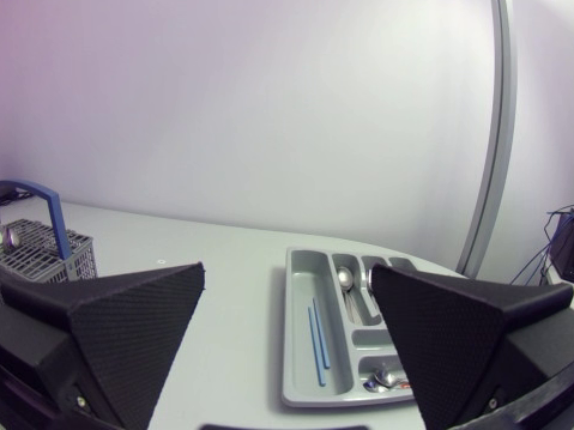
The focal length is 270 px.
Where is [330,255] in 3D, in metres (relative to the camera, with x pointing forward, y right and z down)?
(0.555, 0.089, 0.085)

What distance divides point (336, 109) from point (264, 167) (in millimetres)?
266

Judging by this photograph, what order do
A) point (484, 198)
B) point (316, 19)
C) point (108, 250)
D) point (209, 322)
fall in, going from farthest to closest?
point (316, 19) > point (484, 198) > point (108, 250) > point (209, 322)

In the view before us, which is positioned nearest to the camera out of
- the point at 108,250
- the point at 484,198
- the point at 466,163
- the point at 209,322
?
the point at 209,322

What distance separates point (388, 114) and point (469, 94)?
33.2 cm

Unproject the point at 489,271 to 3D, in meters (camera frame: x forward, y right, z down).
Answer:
(0.896, 0.846, 0.250)

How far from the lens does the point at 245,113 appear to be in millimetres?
724

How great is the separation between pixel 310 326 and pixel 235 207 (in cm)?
48.3

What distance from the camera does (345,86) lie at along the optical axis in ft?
2.312

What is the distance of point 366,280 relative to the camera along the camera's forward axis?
514 mm

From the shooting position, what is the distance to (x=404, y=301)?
3.11 inches

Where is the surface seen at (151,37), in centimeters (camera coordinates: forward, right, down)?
(63.1, -42.2, -53.9)

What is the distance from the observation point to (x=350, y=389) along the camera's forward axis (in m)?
0.263

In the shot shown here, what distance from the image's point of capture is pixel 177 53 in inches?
25.81

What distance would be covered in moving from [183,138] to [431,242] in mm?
890

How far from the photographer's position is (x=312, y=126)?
742mm

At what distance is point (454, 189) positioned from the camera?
0.810 m

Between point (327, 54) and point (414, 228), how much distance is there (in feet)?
2.028

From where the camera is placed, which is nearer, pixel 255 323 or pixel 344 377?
pixel 344 377

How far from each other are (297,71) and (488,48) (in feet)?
2.388

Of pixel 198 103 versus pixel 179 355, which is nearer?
pixel 179 355

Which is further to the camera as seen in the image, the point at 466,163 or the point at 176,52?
the point at 466,163

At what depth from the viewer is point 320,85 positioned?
0.703 meters
